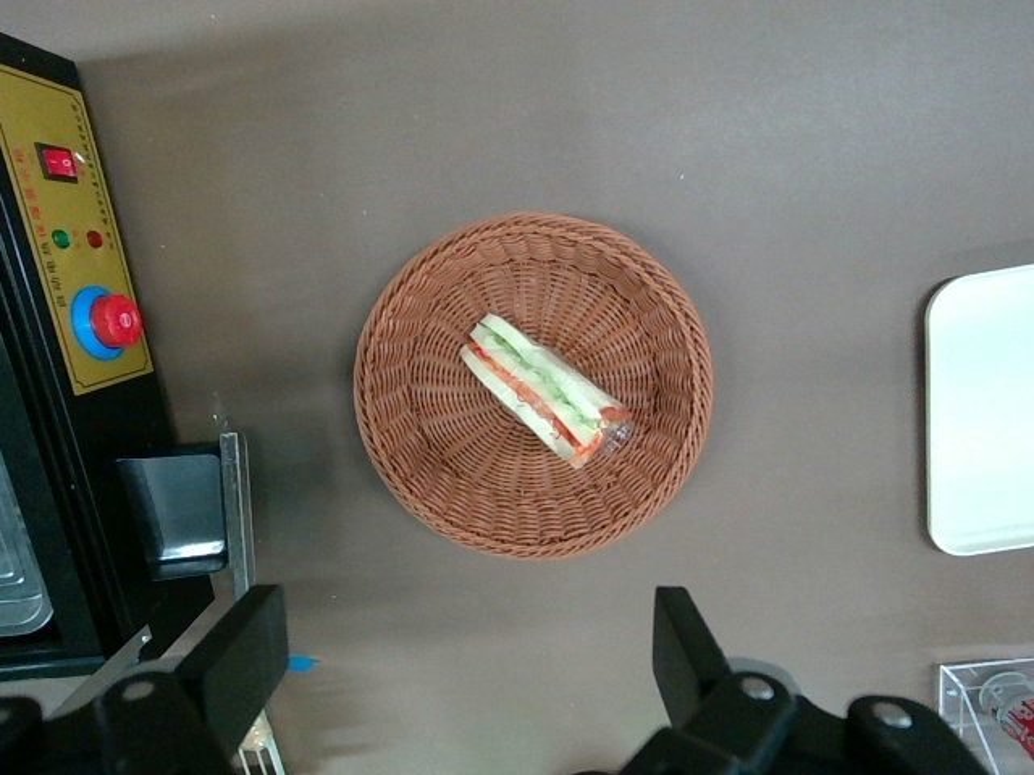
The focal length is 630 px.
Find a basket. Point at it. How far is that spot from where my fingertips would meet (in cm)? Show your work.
Where the fingertips would meet: pixel (474, 596), depth: about 16.3 cm
Basket: pixel (566, 278), depth: about 53.0 cm
Ahead = object depth - fingertip depth = 53.0 - 16.3 = 36.7 cm
Right of the fingertips: about 5.0 cm
Down from the fingertips: about -15.2 cm
Total distance = sqrt(ahead^2 + right^2 + down^2) = sqrt(36.7^2 + 5.0^2 + (-15.2)^2) = 40.0 cm
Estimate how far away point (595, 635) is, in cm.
63.8
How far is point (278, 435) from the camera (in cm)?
58.9
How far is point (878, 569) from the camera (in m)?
0.61
